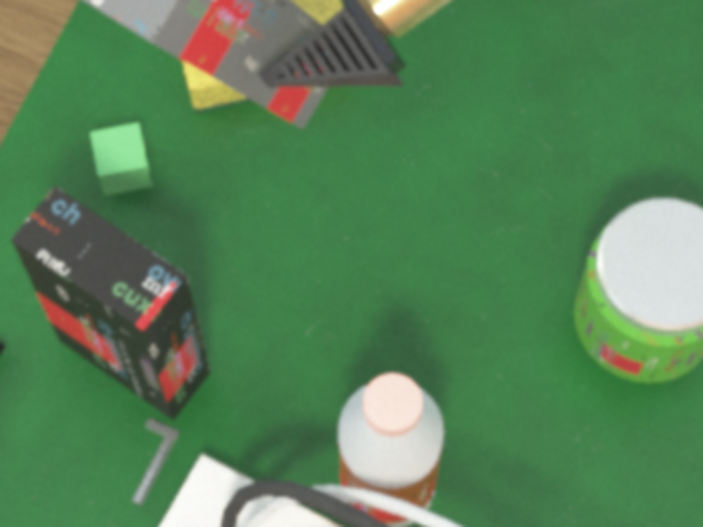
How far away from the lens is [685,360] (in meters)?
1.066

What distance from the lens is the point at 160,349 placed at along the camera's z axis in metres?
0.986

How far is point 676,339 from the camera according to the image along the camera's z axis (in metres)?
1.032

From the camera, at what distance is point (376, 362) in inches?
43.67

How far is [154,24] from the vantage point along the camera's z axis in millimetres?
696

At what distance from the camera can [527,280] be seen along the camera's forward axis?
1.128 meters

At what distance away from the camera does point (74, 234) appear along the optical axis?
957 millimetres
